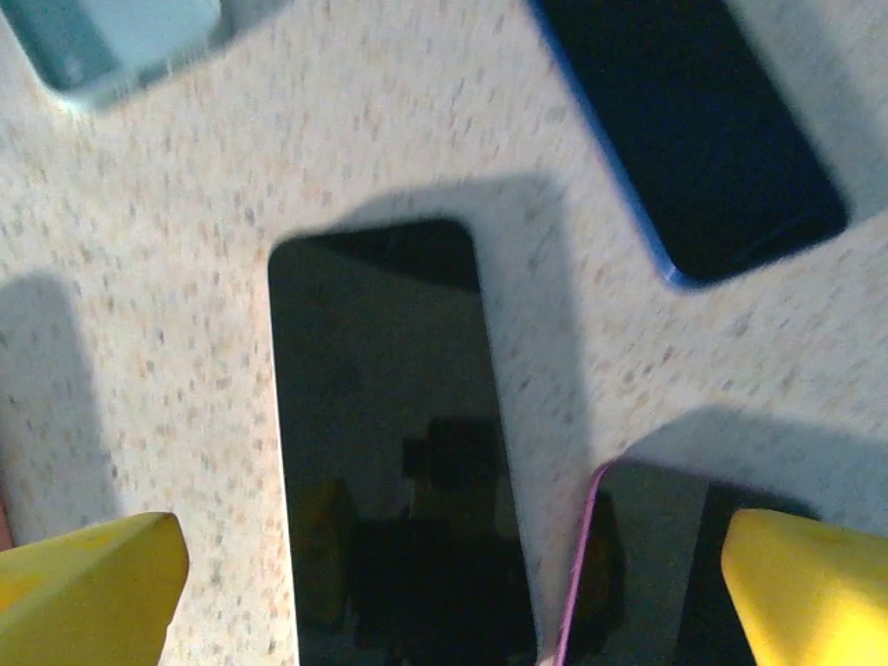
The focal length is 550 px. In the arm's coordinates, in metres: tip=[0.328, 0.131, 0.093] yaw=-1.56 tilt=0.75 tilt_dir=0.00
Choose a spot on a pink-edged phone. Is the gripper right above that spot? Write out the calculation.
Pink-edged phone: at (638, 569)
Going straight down, the gripper lands at: (449, 522)
Error right in the picture ≈ 0.056 m
Error up in the picture ≈ -0.014 m
Picture right, in the arm's axes = (cos(yaw), sin(yaw)) = (cos(-1.56), sin(-1.56)) = (0.011, -1.000)
Picture up, in the arm's axes = (-sin(yaw), cos(yaw)) = (1.000, 0.011)
Move = error right * picture right + error up * picture up = 0.056 * (0.011, -1.000) + (-0.014) * (1.000, 0.011) = (-0.013, -0.056) m
New position = tip + move = (0.328, 0.131) + (-0.013, -0.056) = (0.315, 0.075) m
Length of the move = sqrt((-0.013)^2 + (-0.056)^2) = 0.057 m
Lined up (within 0.02 m)? 0.057 >= 0.02, so no
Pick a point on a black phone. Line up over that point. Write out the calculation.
Black phone: at (396, 444)
Going straight down, the gripper lands at: (449, 522)
Error right in the picture ≈ -0.017 m
Error up in the picture ≈ 0.023 m
Picture right, in the arm's axes = (cos(yaw), sin(yaw)) = (cos(-1.56), sin(-1.56)) = (0.011, -1.000)
Picture up, in the arm's axes = (-sin(yaw), cos(yaw)) = (1.000, 0.011)
Move = error right * picture right + error up * picture up = -0.017 * (0.011, -1.000) + 0.023 * (1.000, 0.011) = (0.023, 0.017) m
New position = tip + move = (0.328, 0.131) + (0.023, 0.017) = (0.351, 0.148) m
Length of the move = sqrt(0.023^2 + 0.017^2) = 0.029 m
Lined up to begin with (within 0.02 m)? 0.029 >= 0.02, so no
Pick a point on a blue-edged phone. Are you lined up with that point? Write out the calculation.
Blue-edged phone: at (694, 131)
Going straight down, the gripper lands at: (449, 522)
Error right in the picture ≈ 0.089 m
Error up in the picture ≈ 0.133 m
Picture right, in the arm's axes = (cos(yaw), sin(yaw)) = (cos(-1.56), sin(-1.56)) = (0.011, -1.000)
Picture up, in the arm's axes = (-sin(yaw), cos(yaw)) = (1.000, 0.011)
Move = error right * picture right + error up * picture up = 0.089 * (0.011, -1.000) + 0.133 * (1.000, 0.011) = (0.134, -0.088) m
New position = tip + move = (0.328, 0.131) + (0.134, -0.088) = (0.462, 0.043) m
Length of the move = sqrt(0.134^2 + (-0.088)^2) = 0.160 m
Lined up (within 0.02 m)? 0.160 >= 0.02, so no
